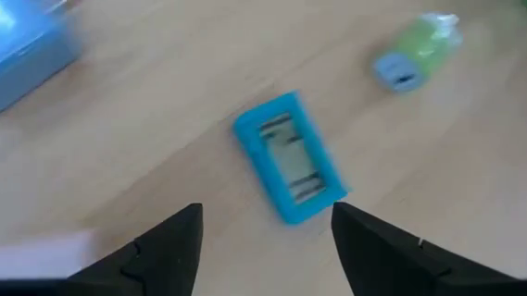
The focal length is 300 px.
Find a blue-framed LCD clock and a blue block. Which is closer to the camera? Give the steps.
Blue-framed LCD clock: pixel (274, 129), depth: about 15.6 cm
Blue block: pixel (13, 45), depth: about 12.1 cm
Compare the depths: 12.1 < 15.6
Answer: blue block
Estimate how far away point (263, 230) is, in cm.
16.1
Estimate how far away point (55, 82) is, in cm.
14.9
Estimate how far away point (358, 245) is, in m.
0.087
